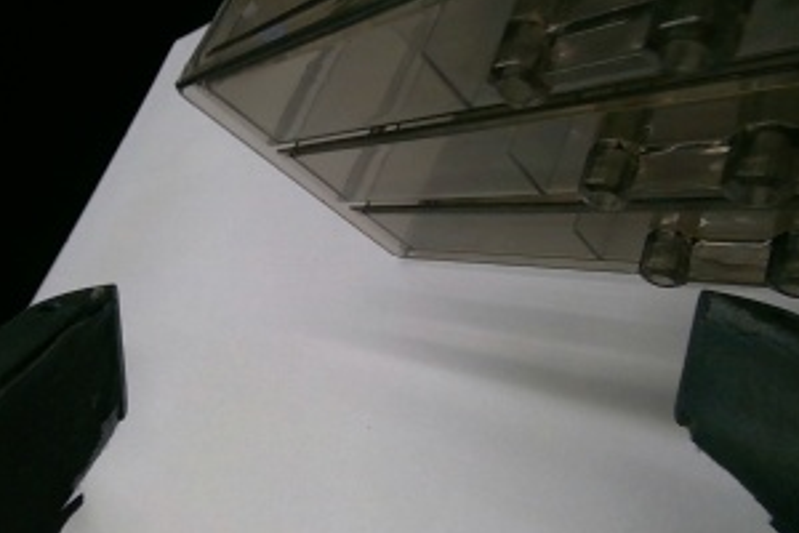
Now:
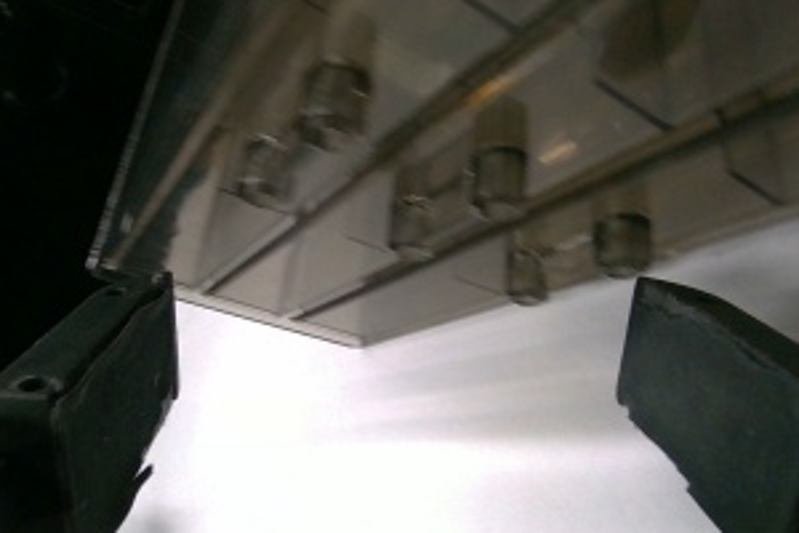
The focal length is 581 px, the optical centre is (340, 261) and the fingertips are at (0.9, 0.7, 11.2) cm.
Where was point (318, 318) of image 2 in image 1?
[383, 217]
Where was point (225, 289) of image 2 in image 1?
[310, 155]
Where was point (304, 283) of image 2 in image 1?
[387, 180]
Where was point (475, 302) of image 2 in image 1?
[571, 258]
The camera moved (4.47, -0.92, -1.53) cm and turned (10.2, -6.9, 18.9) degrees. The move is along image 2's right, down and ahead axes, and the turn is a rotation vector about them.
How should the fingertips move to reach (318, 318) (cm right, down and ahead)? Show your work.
Same point in image 1: (383, 217)
Lens distortion: small
Corrected for the turn = (383, 217) rotated by (-10.2, 6.9, -18.9) degrees = (453, 296)
Parallax in x = 453 - 318 = 135 px
Pixels from centre = 453 - 340 = 113 px
Depth = (focal length · move right - pixels from centre · move ahead) / parallax = (581 · 4.47 - 113 · (-1.53)) / 135 = (2597.07 - (-172.89)) / 135 = 2769.96 / 135 = 20.5 cm
Right of the camera = (x - centre x) · depth / focal length = (318 - 340) · 20.5 / 581 = -0.8 cm
Down from the camera = (y - centre y) · depth / focal length = (318 - 261) · 20.5 / 581 = 2.0 cm
From the fingertips = (right, down, depth) - fingertips = (-0.8, 2.0, 20.5) - (0.9, 0.7, 11.2) = (-1.7, 1.3, 9.3) cm
Between the fingers? no
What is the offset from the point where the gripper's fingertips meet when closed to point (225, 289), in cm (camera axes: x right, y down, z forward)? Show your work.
Same point in image 1: (310, 155)
Lens distortion: small
Corrected for the turn = (310, 155) rotated by (-10.2, 6.9, -18.9) degrees = (363, 262)
Parallax in x = 363 - 225 = 138 px
Pixels from centre = 363 - 340 = 23 px
Depth = (focal length · move right - pixels from centre · move ahead) / parallax = (581 · 4.47 - 23 · (-1.53)) / 138 = (2597.07 - (-35.19)) / 138 = 2632.26 / 138 = 19.1 cm
Right of the camera = (x - centre x) · depth / focal length = (225 - 340) · 19.1 / 581 = -3.8 cm
Down from the camera = (y - centre y) · depth / focal length = (289 - 261) · 19.1 / 581 = 0.9 cm
From the fingertips = (right, down, depth) - fingertips = (-3.8, 0.9, 19.1) - (0.9, 0.7, 11.2) = (-4.7, 0.2, 7.9) cm
Between the fingers? no
